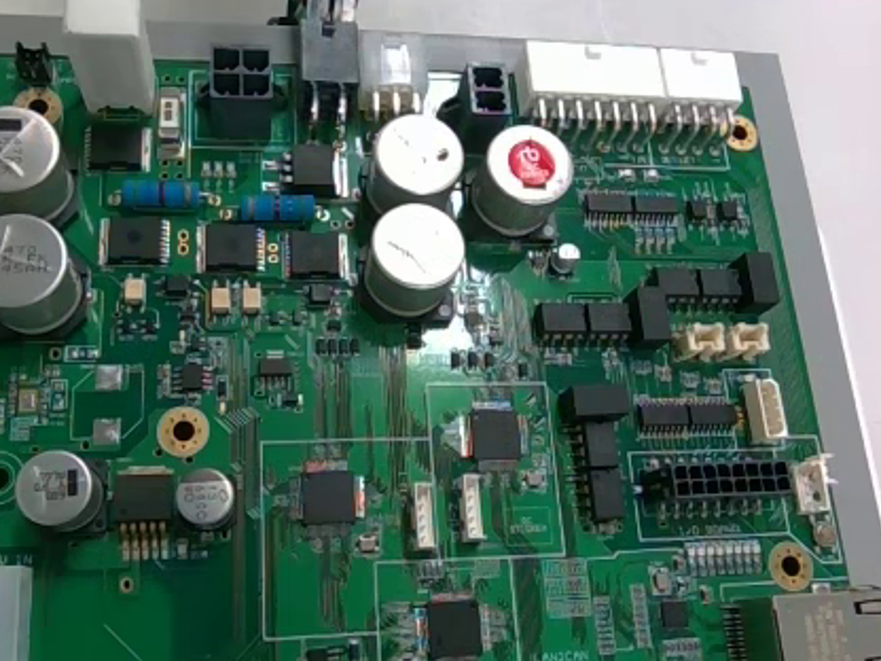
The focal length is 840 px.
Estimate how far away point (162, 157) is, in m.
0.17
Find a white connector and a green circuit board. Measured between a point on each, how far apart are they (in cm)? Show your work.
White connector: pixel (763, 401), depth ≈ 16.8 cm
Green circuit board: pixel (322, 598), depth ≈ 15.0 cm
Offset in the image plane ≈ 9.5 cm
Depth offset = 16.8 − 15.0 = 1.8 cm
Distance = √(offset in the image plane² + depth offset²) = √(9.5² + 1.8²) = 9.7 cm
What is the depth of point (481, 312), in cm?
17.1
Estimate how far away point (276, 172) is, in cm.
17.4
